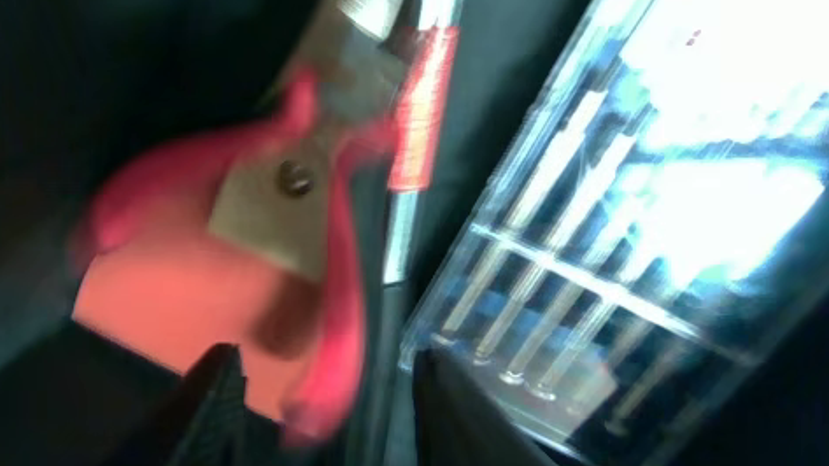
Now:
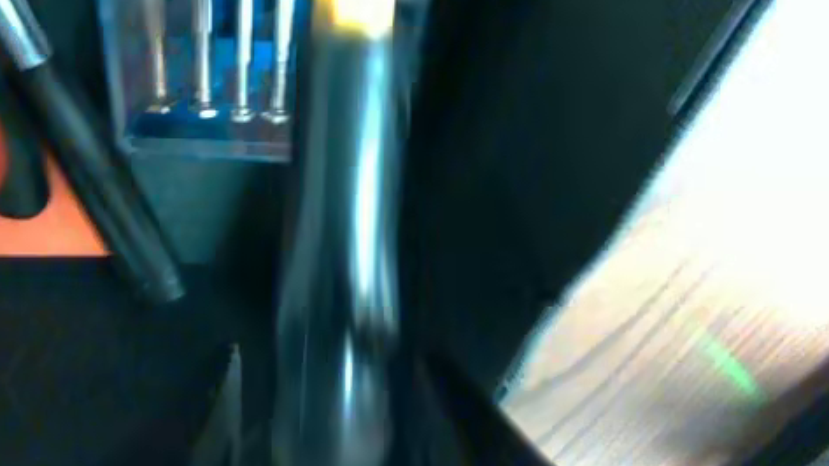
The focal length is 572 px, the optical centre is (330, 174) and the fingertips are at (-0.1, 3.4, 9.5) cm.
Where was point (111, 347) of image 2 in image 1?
out of view
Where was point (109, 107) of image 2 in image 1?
[408, 322]
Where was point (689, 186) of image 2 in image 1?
out of view
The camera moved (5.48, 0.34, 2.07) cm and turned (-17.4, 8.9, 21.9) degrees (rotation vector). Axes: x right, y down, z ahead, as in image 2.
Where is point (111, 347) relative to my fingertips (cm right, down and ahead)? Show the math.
Same point in image 1: out of view, so can't triangulate
Estimated depth ≈ 15.4 cm
Right of the camera = (x - centre x) * depth / focal length = (111 - 330) * 15.4 / 572 = -5.9 cm
Down from the camera = (y - centre y) * depth / focal length = (347 - 174) * 15.4 / 572 = 4.7 cm
Offset = (right, down, depth) - fingertips = (-5.9, 4.7, 15.4) - (-0.1, 3.4, 9.5) = (-5.8, 1.3, 5.9) cm
Between the fingers? no
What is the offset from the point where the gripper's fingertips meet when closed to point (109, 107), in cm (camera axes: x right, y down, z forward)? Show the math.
Same point in image 1: (408, 322)
Lens distortion: small
With the camera's turn undone = (408, 322) rotated by (17.4, -8.9, -21.9) degrees = (335, 127)
Shift in x = 335 - 109 = 226 px
Pixels from centre = 335 - 330 = 5 px
Depth = (focal length * move right - pixels from centre * move ahead) / shift = (572 * 5.48 - 5 * 2.07) / 226 = (3134.56 - 10.35) / 226 = 3124.21 / 226 = 13.8 cm
Right of the camera = (x - centre x) * depth / focal length = (109 - 330) * 13.8 / 572 = -5.3 cm
Down from the camera = (y - centre y) * depth / focal length = (107 - 174) * 13.8 / 572 = -1.6 cm
Offset = (right, down, depth) - fingertips = (-5.3, -1.6, 13.8) - (-0.1, 3.4, 9.5) = (-5.2, -5.0, 4.3) cm
Between the fingers? no
